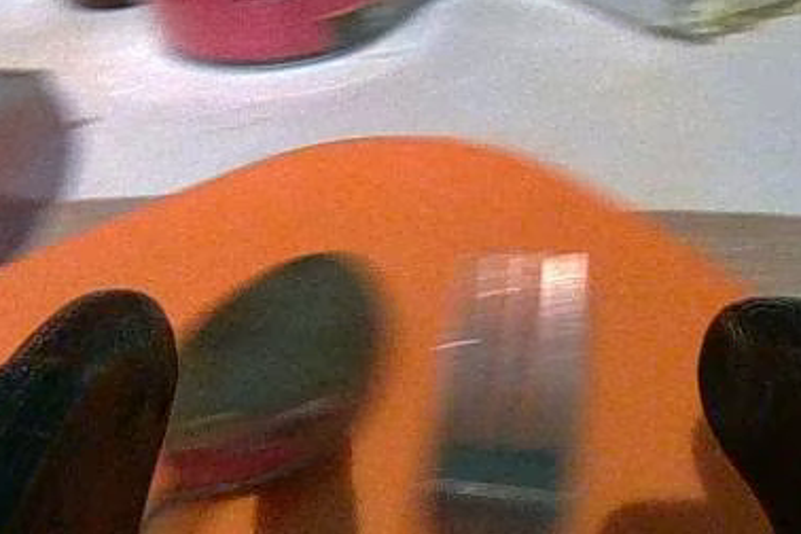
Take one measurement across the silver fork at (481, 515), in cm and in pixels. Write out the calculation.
Actual span ≈ 2.0 cm
Edge pixels: (433, 511), (557, 522)
Apparent span = √((557 − 433)² + (522 − 511)²) = 124 px
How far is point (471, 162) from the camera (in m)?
0.198
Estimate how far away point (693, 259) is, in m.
0.169
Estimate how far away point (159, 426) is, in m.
0.100
